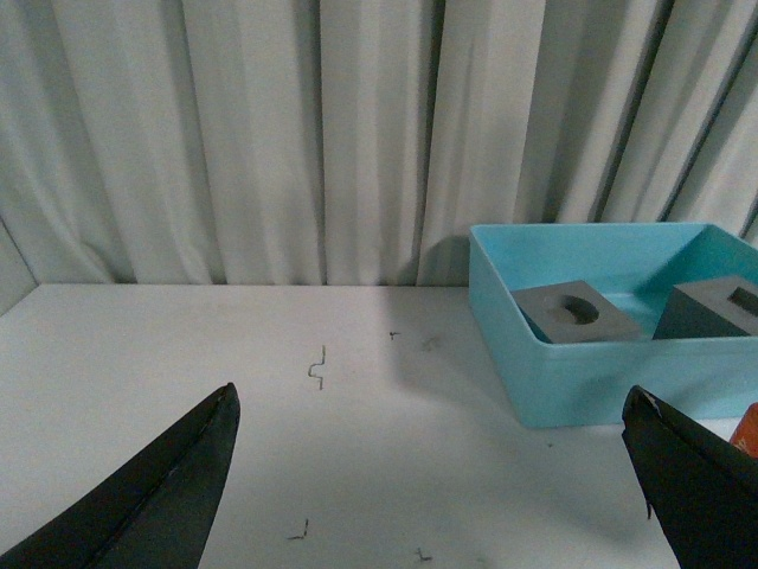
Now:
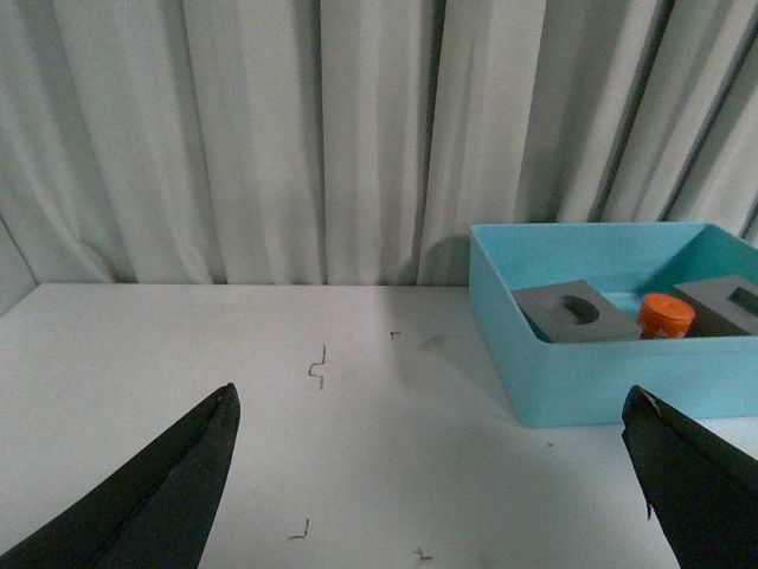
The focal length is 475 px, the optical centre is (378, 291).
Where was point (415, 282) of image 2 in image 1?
[414, 283]
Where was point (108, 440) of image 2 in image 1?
[107, 440]
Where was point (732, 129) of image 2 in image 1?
[732, 130]
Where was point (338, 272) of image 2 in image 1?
[337, 272]
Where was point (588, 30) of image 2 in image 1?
[587, 30]
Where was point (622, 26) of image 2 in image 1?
[621, 27]
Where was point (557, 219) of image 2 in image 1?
[557, 220]
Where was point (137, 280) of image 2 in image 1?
[137, 280]
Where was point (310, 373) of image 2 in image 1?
[310, 374]
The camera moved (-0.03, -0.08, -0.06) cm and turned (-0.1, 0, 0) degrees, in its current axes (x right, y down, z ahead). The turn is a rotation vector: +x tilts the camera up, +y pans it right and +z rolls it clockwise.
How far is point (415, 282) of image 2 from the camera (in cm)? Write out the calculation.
In image 1: (414, 283)
Lens distortion: small
Without the rotation = (414, 283) rotated by (0.1, 0, 0) degrees = (414, 282)
Parallax in x = 414 - 415 = -1 px, too small to triangulate
Estimated depth ~ 64.0 cm
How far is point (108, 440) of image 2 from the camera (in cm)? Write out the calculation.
In image 1: (107, 440)
Lens distortion: small
Without the rotation = (107, 440) rotated by (0.1, 0, 0) degrees = (107, 439)
Parallax in x = 107 - 108 = -1 px, too small to triangulate
Estimated depth ~ 41.5 cm
